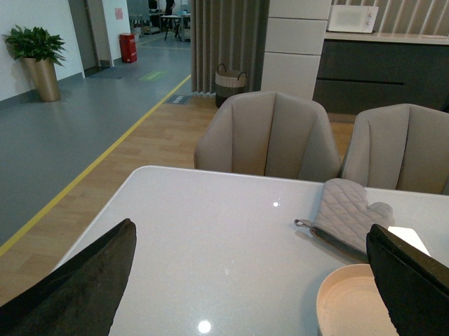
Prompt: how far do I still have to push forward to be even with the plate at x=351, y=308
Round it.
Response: 8 inches

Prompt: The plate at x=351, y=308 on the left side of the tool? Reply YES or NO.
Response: NO

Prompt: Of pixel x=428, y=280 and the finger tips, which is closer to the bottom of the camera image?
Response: pixel x=428, y=280

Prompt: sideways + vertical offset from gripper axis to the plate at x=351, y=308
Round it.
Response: right: 8 inches / down: 13 inches

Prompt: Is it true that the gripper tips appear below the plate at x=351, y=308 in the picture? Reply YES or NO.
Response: NO

